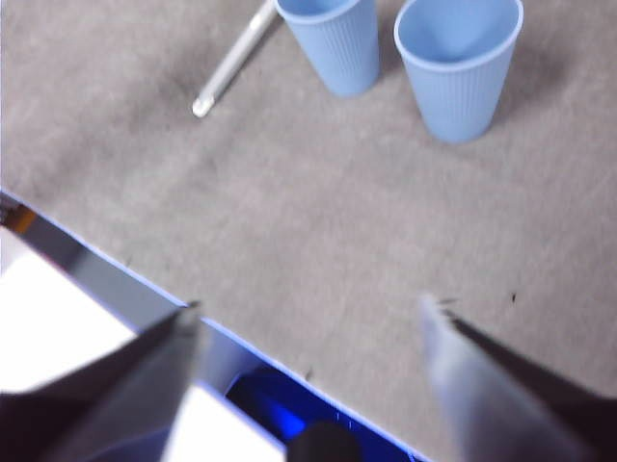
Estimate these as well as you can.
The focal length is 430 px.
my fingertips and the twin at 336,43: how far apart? 28.4 centimeters
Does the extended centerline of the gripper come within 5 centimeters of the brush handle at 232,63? nope
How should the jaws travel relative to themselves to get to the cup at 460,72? right: 9.1 centimeters / up: 6.5 centimeters / forward: 17.5 centimeters
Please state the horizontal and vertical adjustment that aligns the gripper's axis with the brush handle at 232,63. left: 9.1 centimeters / up: 7.0 centimeters
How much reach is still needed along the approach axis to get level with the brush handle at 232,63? 40.2 centimeters
